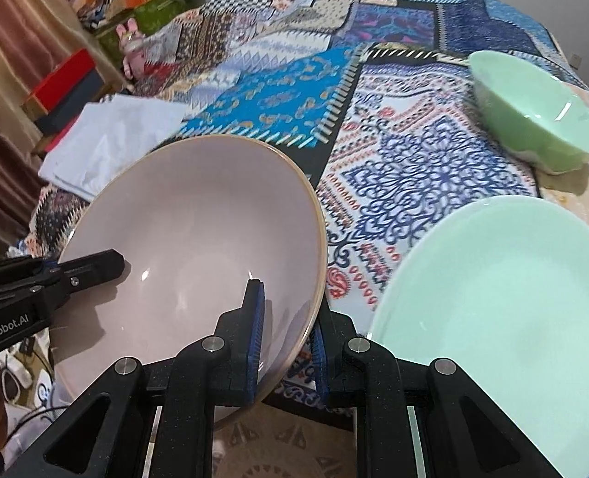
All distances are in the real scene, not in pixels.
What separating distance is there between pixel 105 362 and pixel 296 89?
281mm

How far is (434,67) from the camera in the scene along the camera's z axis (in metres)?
0.225

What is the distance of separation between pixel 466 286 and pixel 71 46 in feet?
5.906

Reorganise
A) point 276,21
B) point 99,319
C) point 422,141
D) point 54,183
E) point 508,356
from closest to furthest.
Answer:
point 508,356 → point 99,319 → point 422,141 → point 54,183 → point 276,21

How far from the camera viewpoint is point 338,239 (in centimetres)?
17.1

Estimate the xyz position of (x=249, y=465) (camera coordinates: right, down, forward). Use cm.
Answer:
(-2.1, 11.7, 11.0)

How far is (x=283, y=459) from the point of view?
0.360ft

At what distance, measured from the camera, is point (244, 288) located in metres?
0.146

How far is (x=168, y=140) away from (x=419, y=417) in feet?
1.018

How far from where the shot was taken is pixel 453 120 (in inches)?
7.49

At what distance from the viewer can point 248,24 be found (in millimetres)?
648

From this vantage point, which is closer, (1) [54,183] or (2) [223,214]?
(2) [223,214]

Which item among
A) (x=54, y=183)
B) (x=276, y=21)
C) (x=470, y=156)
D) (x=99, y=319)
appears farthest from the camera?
(x=276, y=21)

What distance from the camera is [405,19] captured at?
0.439 meters

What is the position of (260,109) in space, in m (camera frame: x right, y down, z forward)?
(-0.032, -0.124, 0.251)

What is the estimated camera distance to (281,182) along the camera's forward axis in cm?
12.8

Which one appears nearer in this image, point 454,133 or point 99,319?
point 99,319

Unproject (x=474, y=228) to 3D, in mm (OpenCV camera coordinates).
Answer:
(94, -4, 127)

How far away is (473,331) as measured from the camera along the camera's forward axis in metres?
0.116

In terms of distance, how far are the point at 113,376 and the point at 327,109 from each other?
0.811 feet

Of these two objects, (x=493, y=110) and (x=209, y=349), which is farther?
(x=493, y=110)

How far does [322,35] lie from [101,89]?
0.795 m

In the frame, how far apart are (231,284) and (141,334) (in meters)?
0.065
